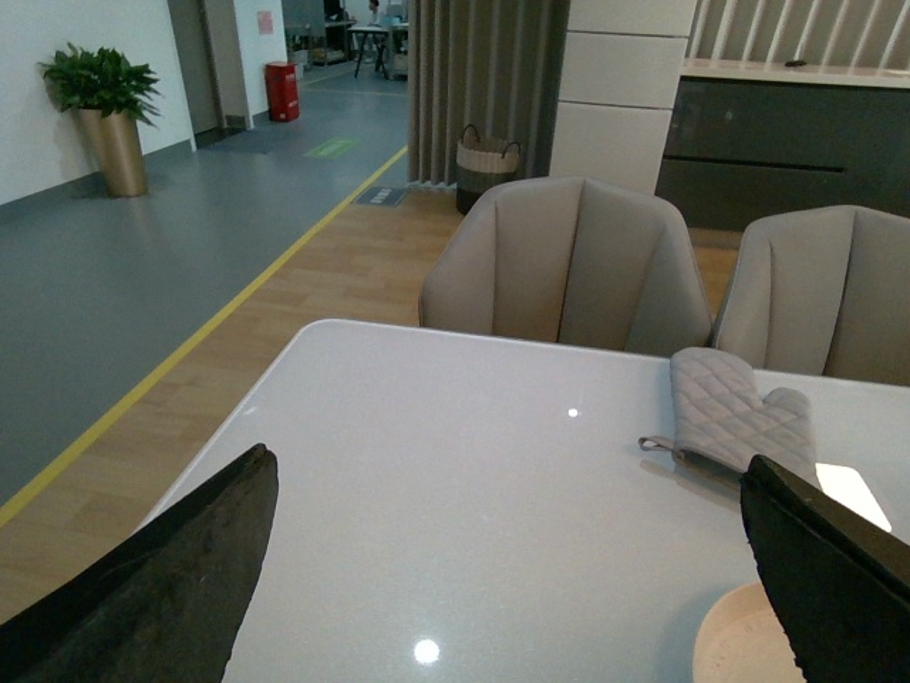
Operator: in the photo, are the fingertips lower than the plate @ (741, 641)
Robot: No
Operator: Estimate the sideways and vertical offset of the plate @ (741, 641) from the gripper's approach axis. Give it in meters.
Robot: Right 0.210 meters, down 0.336 meters
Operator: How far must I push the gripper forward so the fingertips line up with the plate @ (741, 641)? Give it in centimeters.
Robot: 18.1 centimeters
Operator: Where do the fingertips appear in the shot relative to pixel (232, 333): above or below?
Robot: Below
